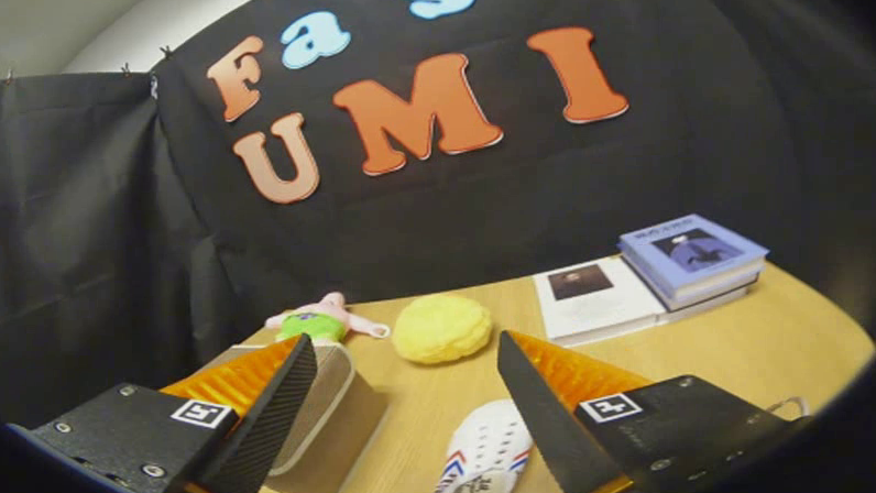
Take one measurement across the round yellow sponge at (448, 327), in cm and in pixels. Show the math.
True size ≈ 14.8 cm
Edge pixels: (391, 333), (491, 323)
Apparent size = sqrt((491 - 391)^2 + (333 - 323)^2) = 100 px
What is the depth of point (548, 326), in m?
0.48
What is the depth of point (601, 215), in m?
0.77
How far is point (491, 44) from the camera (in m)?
0.72
